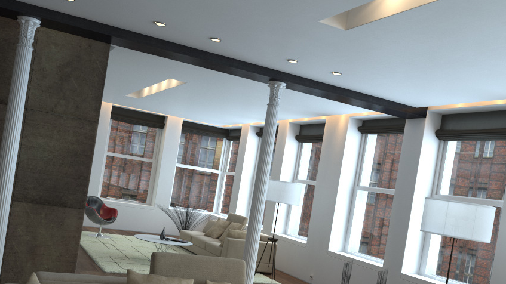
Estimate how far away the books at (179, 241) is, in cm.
928.8
